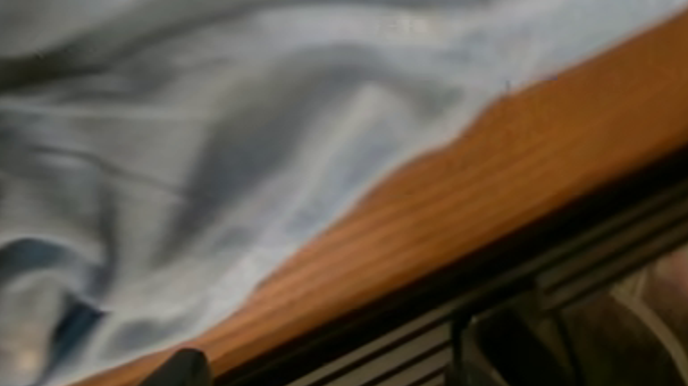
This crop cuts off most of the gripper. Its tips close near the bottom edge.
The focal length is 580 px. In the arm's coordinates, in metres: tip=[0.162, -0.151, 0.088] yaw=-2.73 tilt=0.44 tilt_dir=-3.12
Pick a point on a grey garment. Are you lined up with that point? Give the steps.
Grey garment: at (111, 50)
Going straight down, the gripper lands at: (192, 104)
Offset right in the image ≈ -0.019 m
Offset up in the image ≈ 0.019 m
Image right, in the arm's axes = (cos(yaw), sin(yaw)) = (cos(-2.73), sin(-2.73)) = (-0.916, -0.400)
Image up, in the arm's axes = (-sin(yaw), cos(yaw)) = (0.400, -0.916)
Move = offset right * image right + offset up * image up = -0.019 * (-0.916, -0.400) + 0.019 * (0.400, -0.916) = (0.025, -0.010) m
New position = tip + move = (0.162, -0.151) + (0.025, -0.010) = (0.187, -0.161) m
Length of the move = sqrt(0.025^2 + (-0.010)^2) = 0.027 m
Lined up (within 0.02 m)? 0.027 >= 0.02, so no
